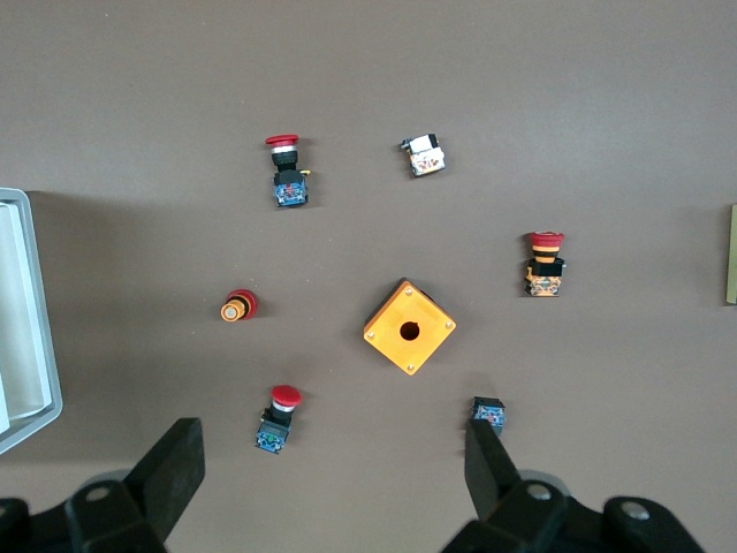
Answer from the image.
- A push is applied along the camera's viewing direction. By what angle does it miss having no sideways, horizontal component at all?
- 9 deg.
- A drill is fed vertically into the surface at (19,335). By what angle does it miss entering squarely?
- 49 deg.
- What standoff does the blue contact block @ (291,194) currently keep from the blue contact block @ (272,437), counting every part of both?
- 10 inches.
